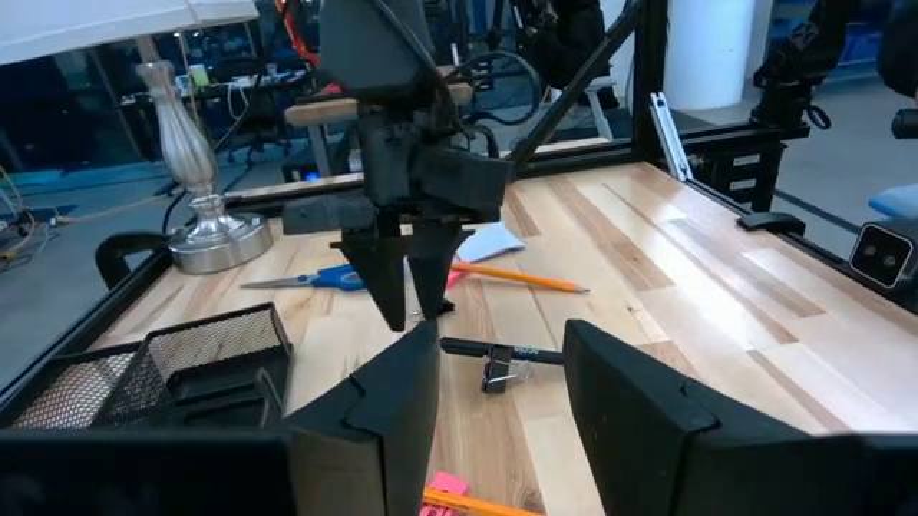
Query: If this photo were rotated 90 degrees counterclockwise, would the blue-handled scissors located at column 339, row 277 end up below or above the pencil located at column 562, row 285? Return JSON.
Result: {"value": "below"}
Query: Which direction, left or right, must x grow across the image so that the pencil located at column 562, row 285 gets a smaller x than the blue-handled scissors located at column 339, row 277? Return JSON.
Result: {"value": "left"}
